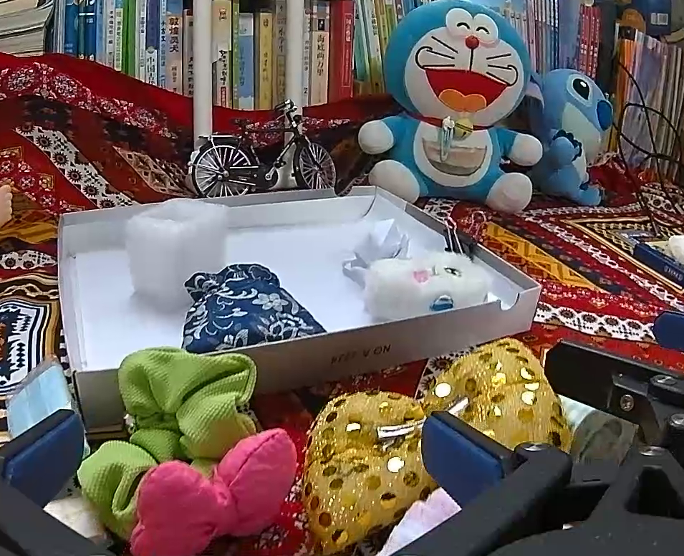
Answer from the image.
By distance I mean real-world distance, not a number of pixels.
Operator: Measure the straight-line distance from the spot at (563, 265) to the spot at (573, 241).
Robot: 0.076 meters
Operator: how far the spot at (26, 332) from the white box at (403, 354)
Robot: 0.230 meters
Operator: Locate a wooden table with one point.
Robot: I can't spot any wooden table.
Operator: Camera distance of the blue floral pouch?
Robot: 0.287 meters
Operator: Give a pixel on a pink bow, and its distance along the optical axis in meters.
Robot: (213, 497), 0.169 meters
Operator: I need to know: is the spot at (292, 242) over 0.2 meters from the camera? Write 1 for yes and 0 for no.
Robot: 1
